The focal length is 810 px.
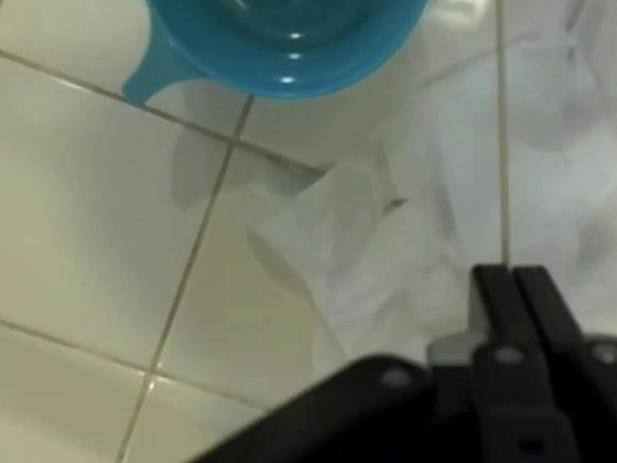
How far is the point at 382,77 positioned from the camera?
12.91 inches

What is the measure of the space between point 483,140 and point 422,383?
20.7 centimetres

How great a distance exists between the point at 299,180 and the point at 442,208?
6.2 cm

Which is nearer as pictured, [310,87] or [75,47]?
[310,87]

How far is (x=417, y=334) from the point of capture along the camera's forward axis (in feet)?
1.094

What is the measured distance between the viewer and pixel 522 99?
1.037ft

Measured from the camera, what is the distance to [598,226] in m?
0.335

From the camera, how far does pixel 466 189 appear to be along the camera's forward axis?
31.0 cm

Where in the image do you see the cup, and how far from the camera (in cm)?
(287,67), 29.6 cm

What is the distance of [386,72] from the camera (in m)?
0.327

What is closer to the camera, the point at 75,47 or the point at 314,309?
the point at 75,47

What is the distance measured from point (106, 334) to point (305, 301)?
0.089 metres

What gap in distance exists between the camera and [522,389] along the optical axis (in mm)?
116

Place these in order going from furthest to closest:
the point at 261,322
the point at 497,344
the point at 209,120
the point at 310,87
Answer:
1. the point at 261,322
2. the point at 209,120
3. the point at 310,87
4. the point at 497,344

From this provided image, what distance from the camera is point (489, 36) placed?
1.056 ft

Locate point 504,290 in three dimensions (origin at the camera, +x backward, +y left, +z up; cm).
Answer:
(-15.2, -3.7, -1.1)

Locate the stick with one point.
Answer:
(500, 73)

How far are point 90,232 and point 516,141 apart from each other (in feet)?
0.595

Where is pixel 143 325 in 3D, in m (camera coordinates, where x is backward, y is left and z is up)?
(-0.361, 0.071, -0.041)
